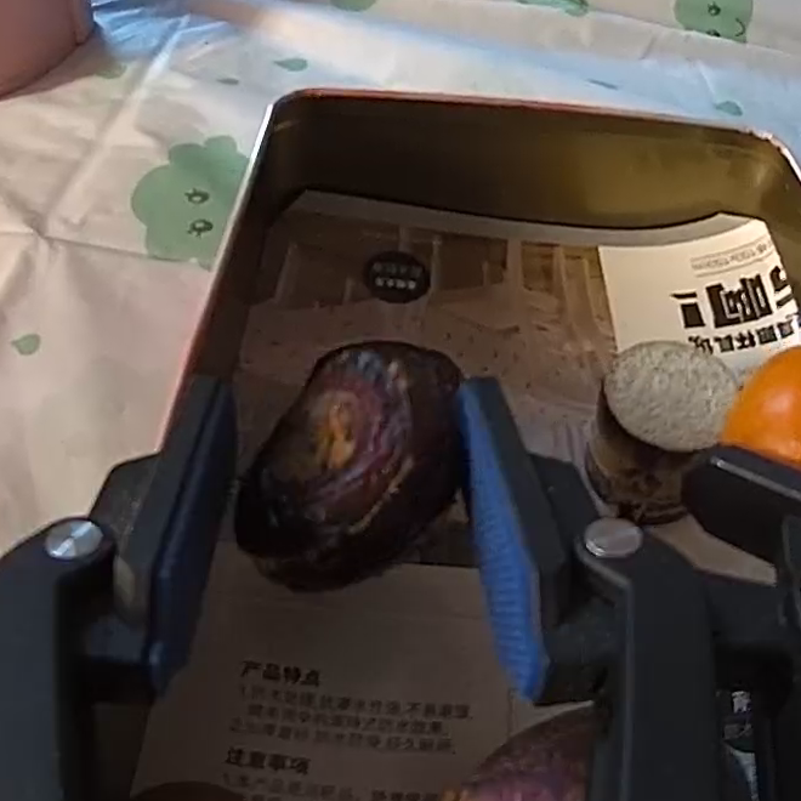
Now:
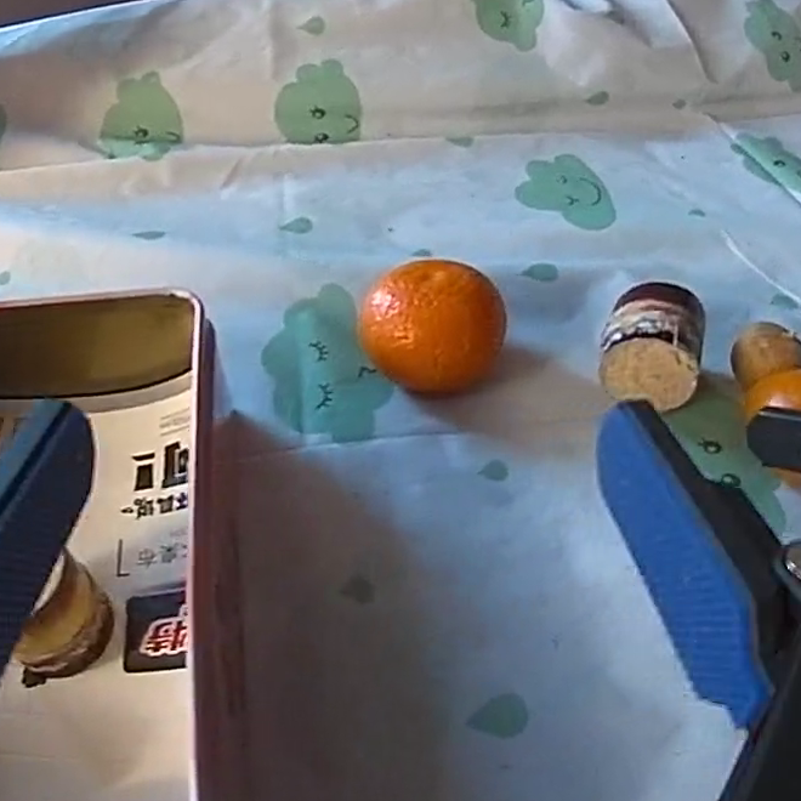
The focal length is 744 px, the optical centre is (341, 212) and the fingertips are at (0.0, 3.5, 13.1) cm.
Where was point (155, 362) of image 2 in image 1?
[677, 203]
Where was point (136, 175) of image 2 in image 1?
[555, 26]
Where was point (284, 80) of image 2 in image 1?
out of view
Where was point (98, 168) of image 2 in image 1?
[512, 10]
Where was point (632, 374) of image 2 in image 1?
out of view
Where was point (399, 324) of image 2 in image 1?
out of view
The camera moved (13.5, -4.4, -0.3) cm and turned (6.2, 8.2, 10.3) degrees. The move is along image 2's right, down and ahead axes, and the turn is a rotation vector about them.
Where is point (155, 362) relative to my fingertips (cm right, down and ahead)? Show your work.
In image 1: (677, 203)
Lens distortion: too large to triangulate
Estimated depth ≈ 22.8 cm
Right of the camera ≈ -5.9 cm
Down from the camera ≈ 4.8 cm
Offset = (right, down, depth) − fingertips = (-5.9, 4.8, 22.8) − (0.0, 3.5, 13.1) = (-5.9, 1.3, 9.7) cm
Between the fingers? no
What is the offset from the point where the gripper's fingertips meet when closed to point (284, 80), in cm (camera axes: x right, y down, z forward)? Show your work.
In image 1: out of view, so can't triangulate
Estimated depth ≈ 37.6 cm
Right of the camera = (x − centre x) × depth ÷ focal length = (284 − 341) × 37.6 ÷ 744 = -2.9 cm
Down from the camera = (y − centre y) × depth ÷ focal length = (80 − 212) × 37.6 ÷ 744 = -6.7 cm
Offset = (right, down, depth) − fingertips = (-2.9, -6.7, 37.6) − (0.0, 3.5, 13.1) = (-2.9, -10.2, 24.5) cm
Between the fingers? no
